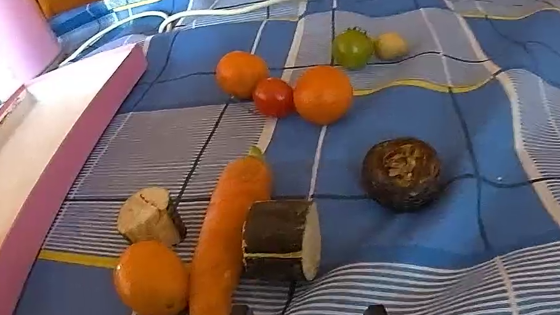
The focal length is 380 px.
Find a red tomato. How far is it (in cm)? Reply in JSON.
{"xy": [273, 97], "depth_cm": 24.8}
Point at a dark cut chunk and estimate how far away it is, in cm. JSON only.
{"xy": [282, 240], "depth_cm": 15.0}
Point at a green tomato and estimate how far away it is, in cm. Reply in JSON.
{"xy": [353, 47], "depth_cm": 27.8}
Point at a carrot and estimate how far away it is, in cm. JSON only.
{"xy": [227, 240], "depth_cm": 16.5}
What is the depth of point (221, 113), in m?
0.276
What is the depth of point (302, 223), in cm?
15.2
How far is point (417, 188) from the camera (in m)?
0.173
